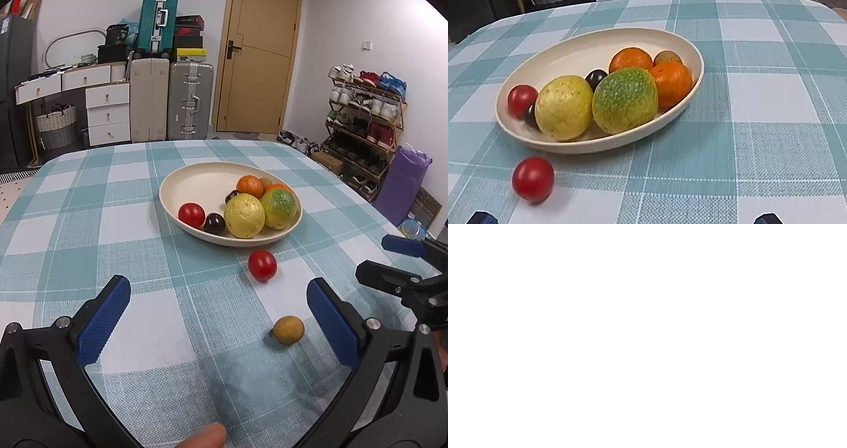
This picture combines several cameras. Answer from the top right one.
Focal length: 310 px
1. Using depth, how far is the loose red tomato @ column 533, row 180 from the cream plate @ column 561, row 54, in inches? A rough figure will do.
About 8 inches.
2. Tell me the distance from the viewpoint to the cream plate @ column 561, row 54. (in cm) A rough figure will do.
About 34 centimetres.
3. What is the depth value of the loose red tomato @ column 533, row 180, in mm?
About 195 millimetres.
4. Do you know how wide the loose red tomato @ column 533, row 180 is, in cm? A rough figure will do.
About 3 centimetres.
